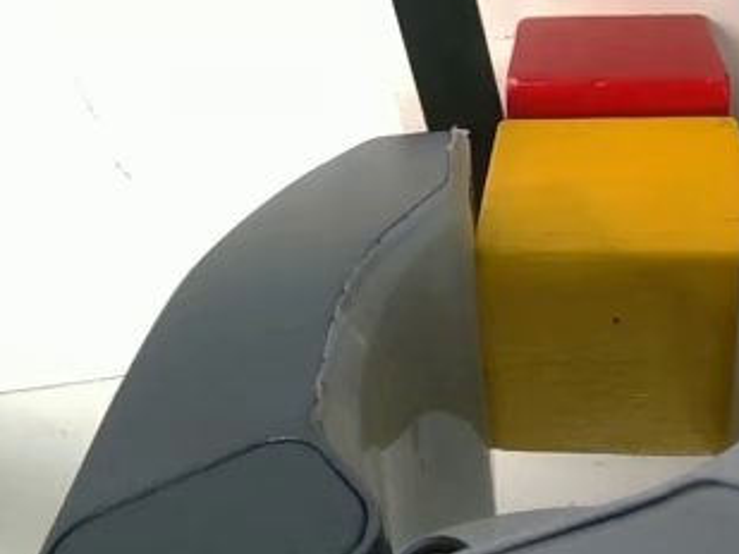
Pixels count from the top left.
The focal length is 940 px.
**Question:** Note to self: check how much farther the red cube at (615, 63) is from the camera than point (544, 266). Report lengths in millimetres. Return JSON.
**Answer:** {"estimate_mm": 46}

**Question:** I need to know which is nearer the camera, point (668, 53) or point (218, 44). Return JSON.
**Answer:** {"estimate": "point (668, 53)"}

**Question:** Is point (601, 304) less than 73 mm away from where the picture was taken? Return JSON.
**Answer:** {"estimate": false}

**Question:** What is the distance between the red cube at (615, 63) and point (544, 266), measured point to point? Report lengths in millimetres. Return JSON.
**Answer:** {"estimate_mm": 64}

